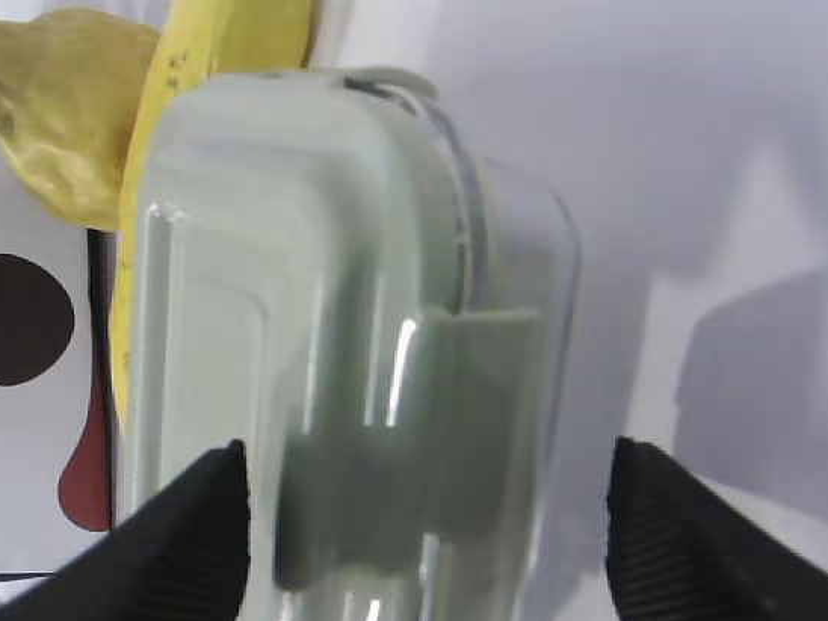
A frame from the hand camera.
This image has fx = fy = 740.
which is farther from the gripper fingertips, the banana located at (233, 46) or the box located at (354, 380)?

the banana

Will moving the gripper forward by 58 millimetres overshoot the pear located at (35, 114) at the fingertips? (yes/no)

no

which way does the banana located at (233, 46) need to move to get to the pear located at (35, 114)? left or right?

left

